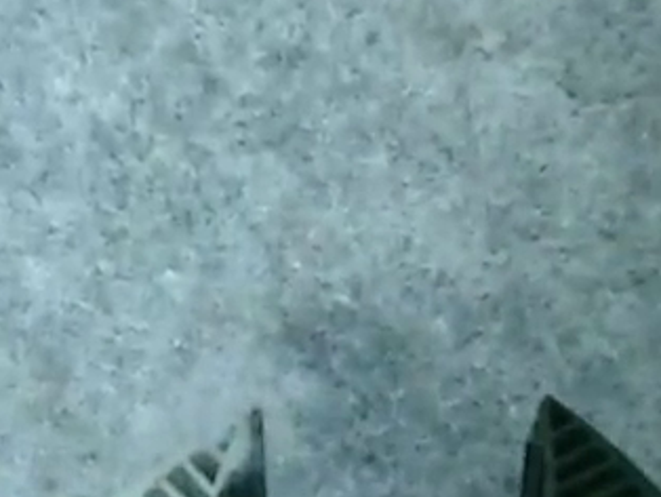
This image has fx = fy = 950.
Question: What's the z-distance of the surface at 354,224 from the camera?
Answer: Approximately 13.8 centimetres.

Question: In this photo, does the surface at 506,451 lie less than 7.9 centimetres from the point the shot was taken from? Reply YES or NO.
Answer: NO

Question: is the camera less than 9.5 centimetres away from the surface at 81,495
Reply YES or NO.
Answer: NO

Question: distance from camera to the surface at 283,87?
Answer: Its depth is about 13.5 centimetres.

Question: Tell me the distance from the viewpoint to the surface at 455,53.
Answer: Depth: 13.4 centimetres.

